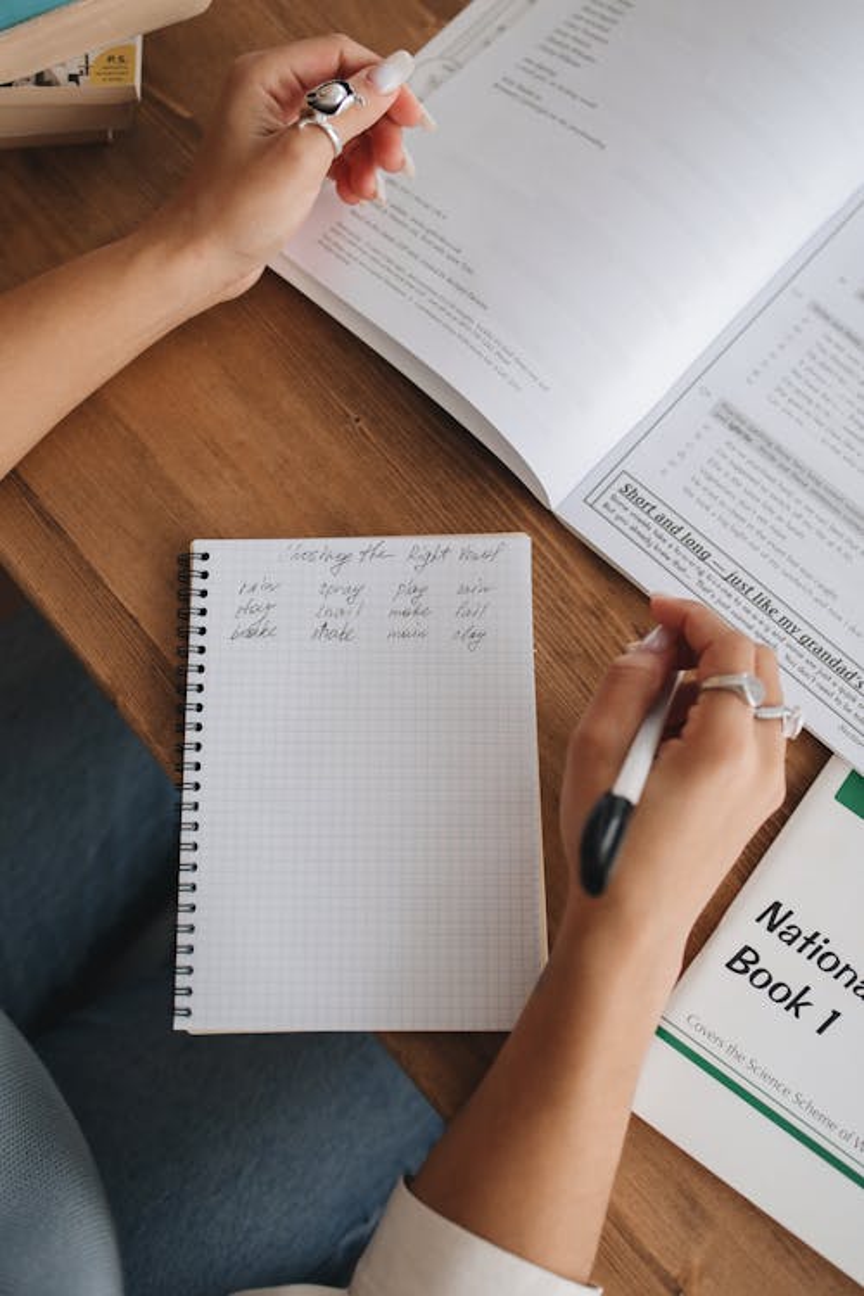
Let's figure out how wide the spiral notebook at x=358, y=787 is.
146 millimetres
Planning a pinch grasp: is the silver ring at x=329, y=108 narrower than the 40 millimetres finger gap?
Yes
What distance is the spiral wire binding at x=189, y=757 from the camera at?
697 millimetres
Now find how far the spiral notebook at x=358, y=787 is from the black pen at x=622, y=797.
123 millimetres
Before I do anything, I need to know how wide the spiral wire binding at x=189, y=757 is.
9 millimetres
